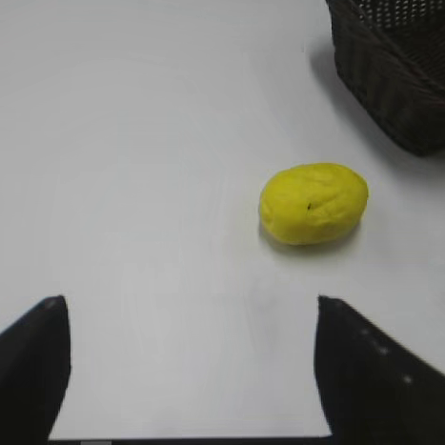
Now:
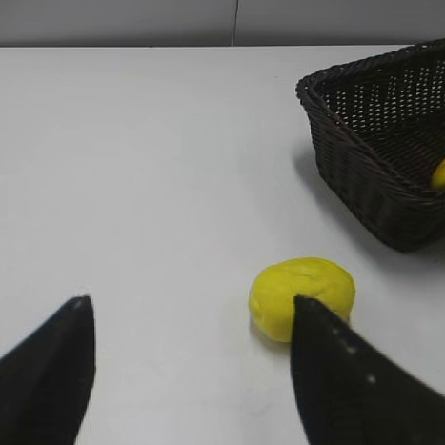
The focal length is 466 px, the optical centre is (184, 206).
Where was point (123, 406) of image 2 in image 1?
[137, 303]
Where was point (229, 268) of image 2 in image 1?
[240, 173]
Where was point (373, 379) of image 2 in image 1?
on the gripper
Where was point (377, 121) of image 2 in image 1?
[404, 15]
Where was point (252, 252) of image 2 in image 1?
[263, 158]
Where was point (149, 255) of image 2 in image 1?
[159, 161]
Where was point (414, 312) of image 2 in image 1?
[424, 216]
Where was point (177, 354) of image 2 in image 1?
[188, 257]
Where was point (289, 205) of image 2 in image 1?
[304, 108]
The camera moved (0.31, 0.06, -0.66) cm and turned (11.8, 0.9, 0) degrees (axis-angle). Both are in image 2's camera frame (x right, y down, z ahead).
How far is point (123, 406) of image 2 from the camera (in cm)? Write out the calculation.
In image 1: (137, 303)
Lens distortion: small
With the camera's turn undone = (137, 303) rotated by (-11.8, -0.9, 0) degrees = (126, 409)
Parallax in x = 126 - 123 = 3 px, too small to triangulate
Depth by eye ~ 34.9 cm
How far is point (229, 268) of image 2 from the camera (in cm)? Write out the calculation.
In image 1: (240, 173)
Lens distortion: small
With the camera's turn undone = (240, 173) rotated by (-11.8, -0.9, 0) degrees = (233, 269)
Parallax in x = 233 - 229 = 4 px, too small to triangulate
Depth by eye ~ 43.3 cm
